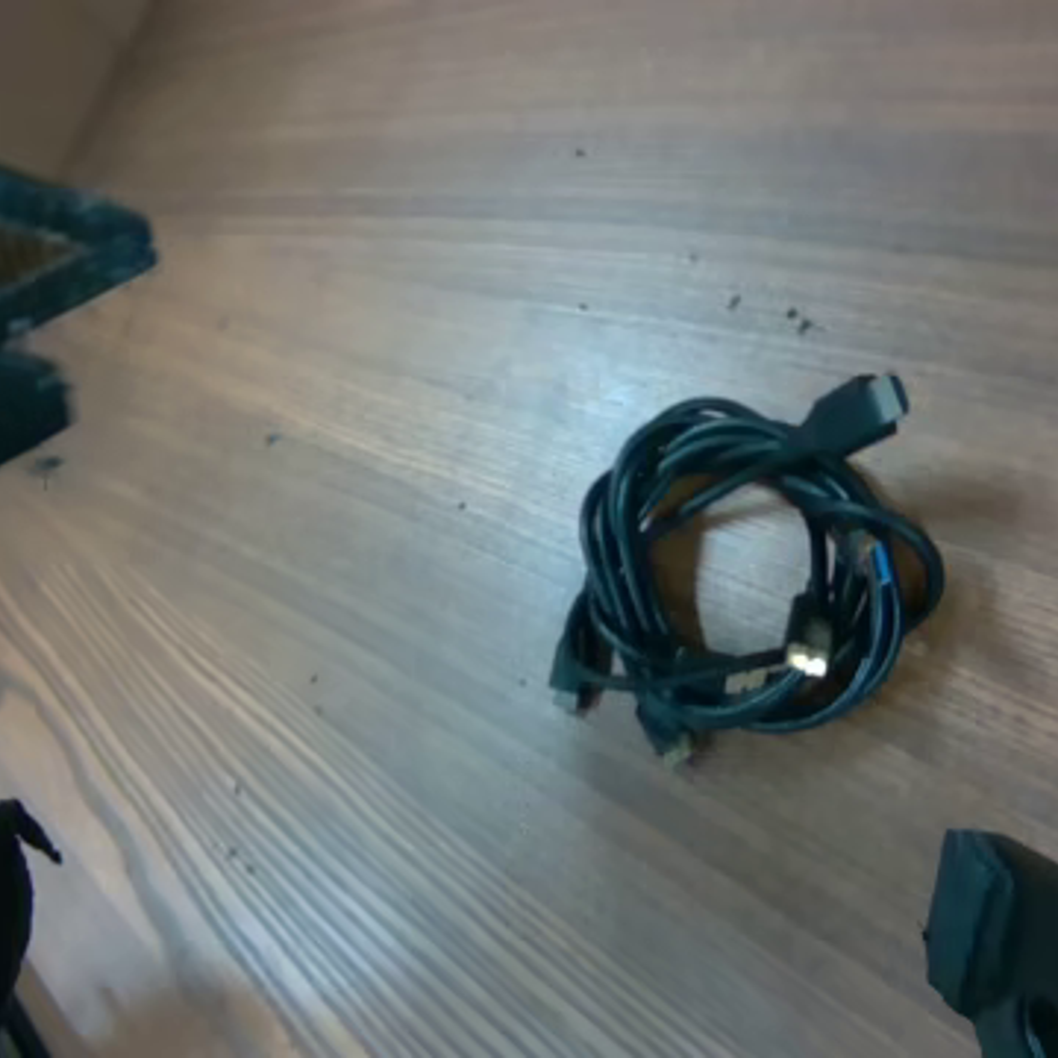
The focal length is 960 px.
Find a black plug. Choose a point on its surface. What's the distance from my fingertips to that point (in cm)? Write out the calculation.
Where the fingertips would meet: at (493, 877), depth ~ 9.5 cm
Black plug: at (853, 415), depth ~ 29.0 cm
Ahead = object depth - fingertip depth = 29.0 - 9.5 = 19.5 cm
Right of the fingertips ~ 10.9 cm
Down from the fingertips ~ -6.9 cm
Distance = sqrt(ahead**2 + right**2 + down**2) = sqrt(19.5**2 + 10.9**2 + (-6.9)**2) = 23.4 cm
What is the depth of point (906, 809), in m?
0.295
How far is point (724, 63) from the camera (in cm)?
43.7
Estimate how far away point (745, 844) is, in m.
0.320
